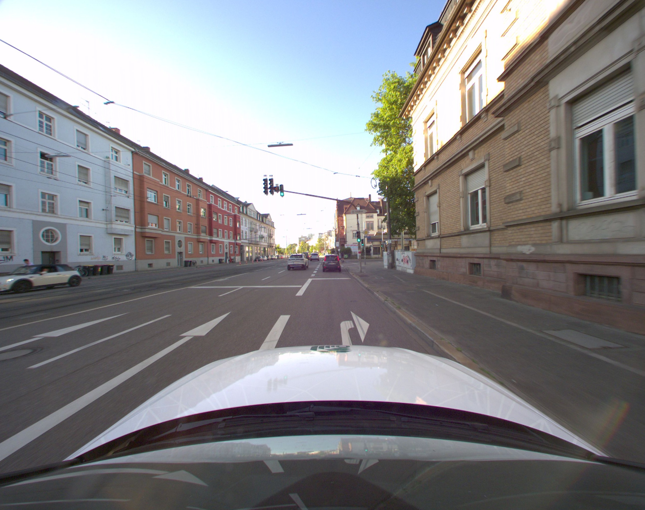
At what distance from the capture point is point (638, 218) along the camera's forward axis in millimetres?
3739

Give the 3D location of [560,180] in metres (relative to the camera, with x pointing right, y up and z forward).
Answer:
(4.88, 1.50, 5.04)

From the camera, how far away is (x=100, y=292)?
10.9 meters

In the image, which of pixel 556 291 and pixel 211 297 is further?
pixel 211 297

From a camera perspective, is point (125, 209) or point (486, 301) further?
point (125, 209)

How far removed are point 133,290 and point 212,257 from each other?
41412 millimetres

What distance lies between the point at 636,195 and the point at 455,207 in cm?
646

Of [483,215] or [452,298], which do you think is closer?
[452,298]

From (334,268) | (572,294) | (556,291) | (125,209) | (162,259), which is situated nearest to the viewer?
(572,294)

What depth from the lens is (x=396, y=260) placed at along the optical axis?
18.5m

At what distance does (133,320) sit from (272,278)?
404 inches

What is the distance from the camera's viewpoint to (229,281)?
14842 mm

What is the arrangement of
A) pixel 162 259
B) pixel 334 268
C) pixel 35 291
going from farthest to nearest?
pixel 162 259, pixel 334 268, pixel 35 291

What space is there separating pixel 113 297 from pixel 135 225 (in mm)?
26751

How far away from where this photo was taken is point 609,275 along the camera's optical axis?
4184mm

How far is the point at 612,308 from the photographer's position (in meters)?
4.07

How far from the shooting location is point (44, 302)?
28.3ft

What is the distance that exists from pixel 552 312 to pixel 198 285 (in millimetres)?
14165

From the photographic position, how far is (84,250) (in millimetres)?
24183

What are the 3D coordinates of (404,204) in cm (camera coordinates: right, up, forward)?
(591, 372, 1850)

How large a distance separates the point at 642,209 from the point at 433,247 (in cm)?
857

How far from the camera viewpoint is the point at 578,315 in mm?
4598

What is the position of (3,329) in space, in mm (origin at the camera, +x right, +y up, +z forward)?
(-6980, -1611, 5210)
